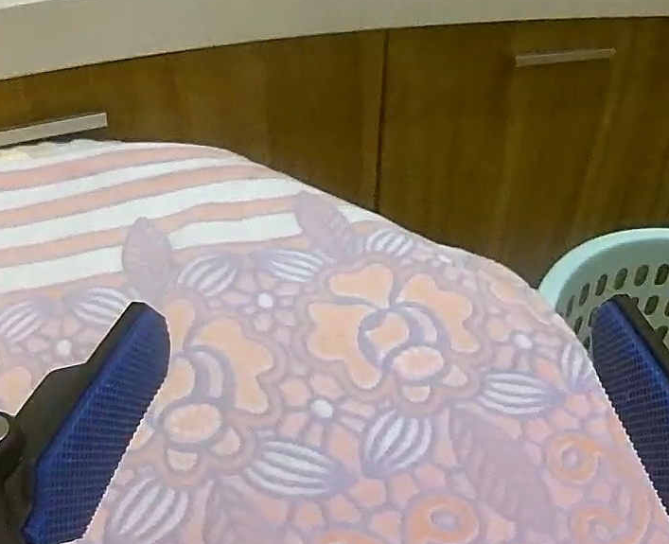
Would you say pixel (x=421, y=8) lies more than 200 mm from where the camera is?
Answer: yes
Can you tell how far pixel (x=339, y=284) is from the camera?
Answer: approx. 289 mm
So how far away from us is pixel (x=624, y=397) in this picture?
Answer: approx. 96 mm
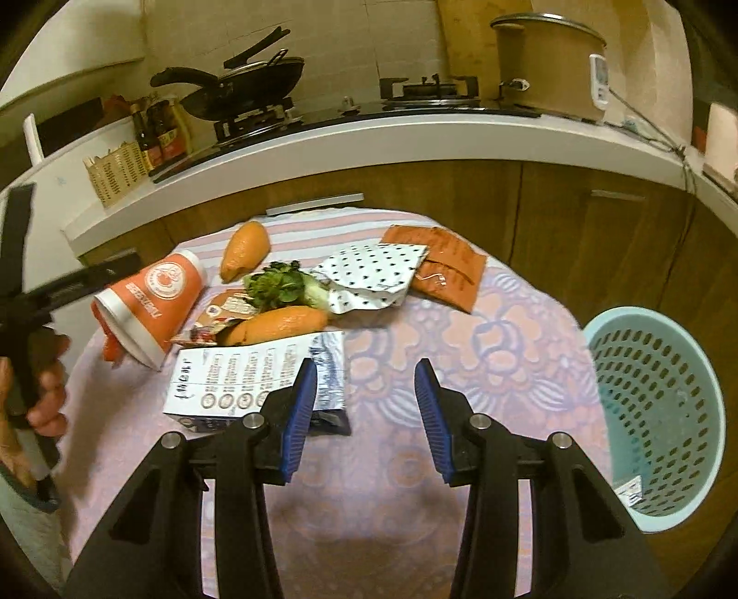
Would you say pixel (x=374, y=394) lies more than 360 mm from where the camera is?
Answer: no
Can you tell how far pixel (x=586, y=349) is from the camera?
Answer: approx. 180 mm
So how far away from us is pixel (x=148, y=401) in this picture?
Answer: approx. 190 mm
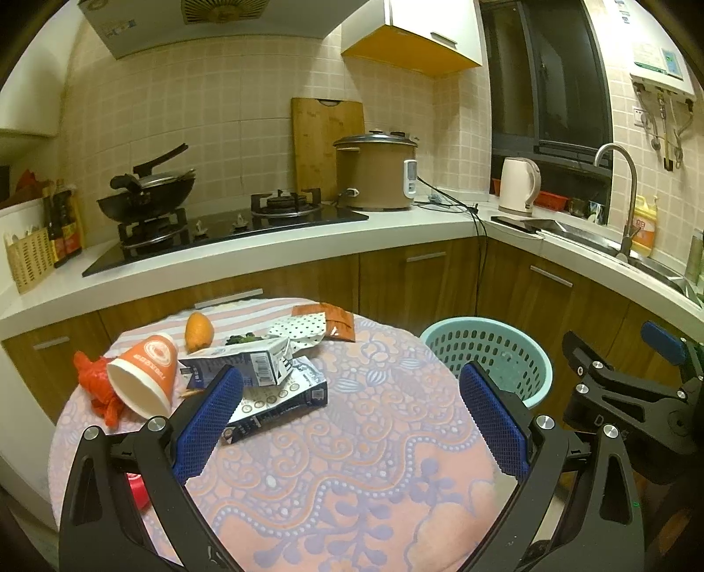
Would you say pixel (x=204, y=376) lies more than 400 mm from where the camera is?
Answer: no
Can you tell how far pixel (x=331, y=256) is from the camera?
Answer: approx. 559 mm
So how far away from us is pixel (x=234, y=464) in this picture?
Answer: approx. 213 mm
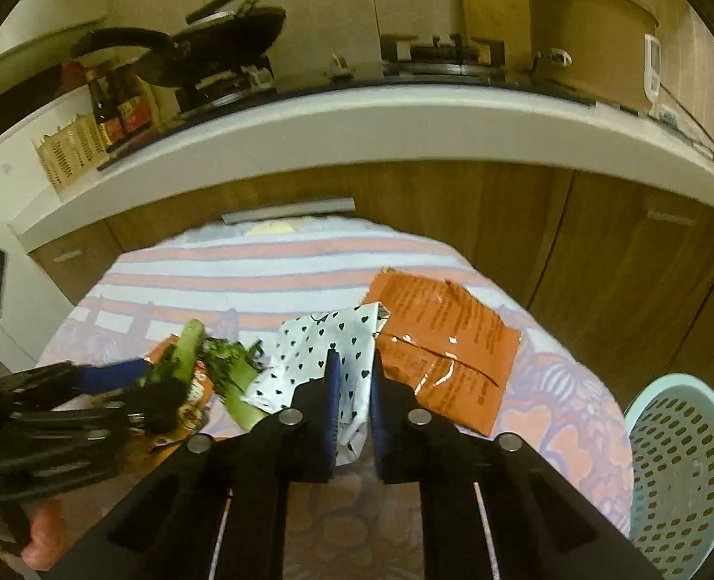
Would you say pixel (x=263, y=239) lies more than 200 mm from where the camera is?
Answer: yes
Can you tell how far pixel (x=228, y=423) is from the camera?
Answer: approx. 156 mm
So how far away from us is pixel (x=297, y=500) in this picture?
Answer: approx. 122 mm
